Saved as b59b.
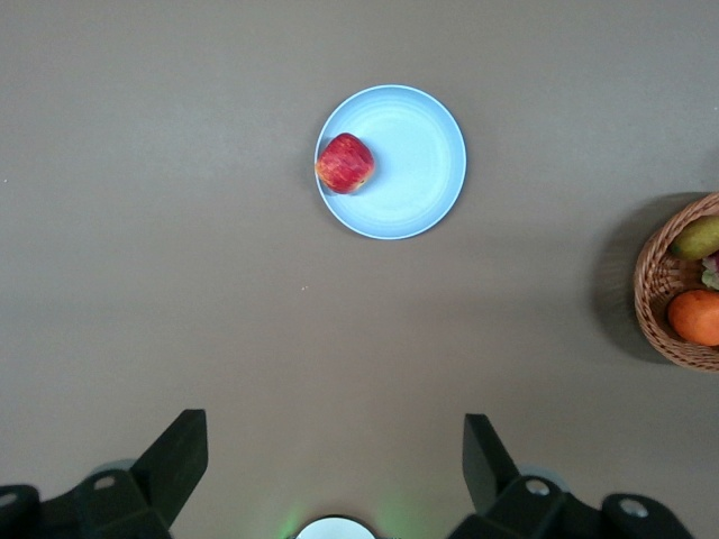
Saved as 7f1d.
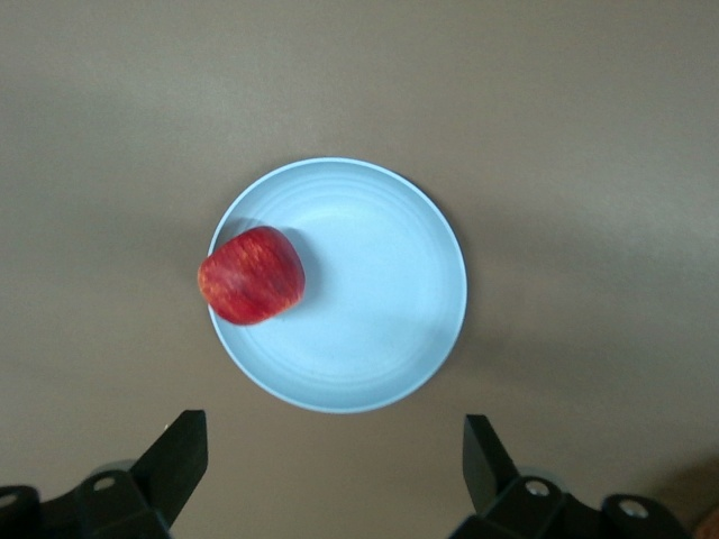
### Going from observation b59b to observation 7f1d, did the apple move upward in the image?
no

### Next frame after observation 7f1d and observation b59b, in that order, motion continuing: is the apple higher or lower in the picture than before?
higher

